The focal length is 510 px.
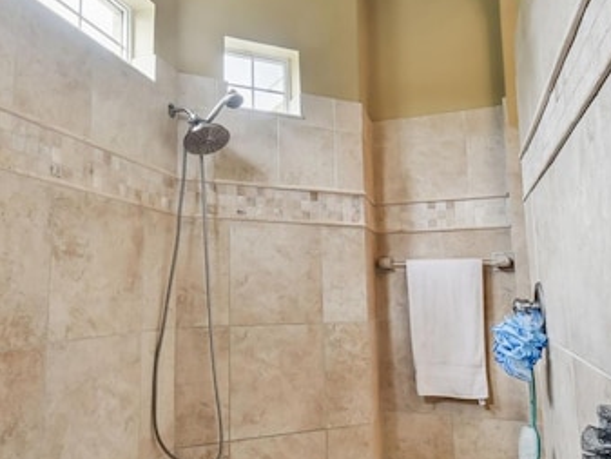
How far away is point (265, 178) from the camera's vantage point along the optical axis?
244 centimetres

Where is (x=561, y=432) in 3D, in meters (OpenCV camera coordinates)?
(0.75, 0.60, 1.62)

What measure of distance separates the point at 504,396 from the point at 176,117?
2.14 metres

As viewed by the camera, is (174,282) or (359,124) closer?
(174,282)

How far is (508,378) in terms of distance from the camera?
274cm

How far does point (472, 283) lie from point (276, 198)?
3.72 feet

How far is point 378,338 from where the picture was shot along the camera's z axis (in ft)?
9.50

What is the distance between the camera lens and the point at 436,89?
2990 mm

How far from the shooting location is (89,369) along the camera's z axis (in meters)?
1.66

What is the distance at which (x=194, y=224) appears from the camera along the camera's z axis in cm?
226

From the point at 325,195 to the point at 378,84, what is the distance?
2.97ft

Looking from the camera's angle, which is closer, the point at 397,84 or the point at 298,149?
the point at 298,149

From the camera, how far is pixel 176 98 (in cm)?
227

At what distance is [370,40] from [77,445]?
2581mm

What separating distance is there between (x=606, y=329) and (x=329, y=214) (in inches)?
64.5

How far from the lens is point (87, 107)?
5.57 feet

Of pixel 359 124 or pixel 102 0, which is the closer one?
pixel 102 0

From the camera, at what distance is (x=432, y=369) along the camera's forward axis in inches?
110

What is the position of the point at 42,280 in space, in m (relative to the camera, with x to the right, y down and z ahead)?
(-0.79, 0.15, 1.48)

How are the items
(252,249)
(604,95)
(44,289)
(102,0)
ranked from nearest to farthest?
1. (604,95)
2. (44,289)
3. (102,0)
4. (252,249)

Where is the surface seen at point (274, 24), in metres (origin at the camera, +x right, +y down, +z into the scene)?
(-0.16, -1.04, 2.57)

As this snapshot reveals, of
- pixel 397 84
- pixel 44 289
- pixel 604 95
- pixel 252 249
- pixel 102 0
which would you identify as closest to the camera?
pixel 604 95

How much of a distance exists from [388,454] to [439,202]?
4.60 ft
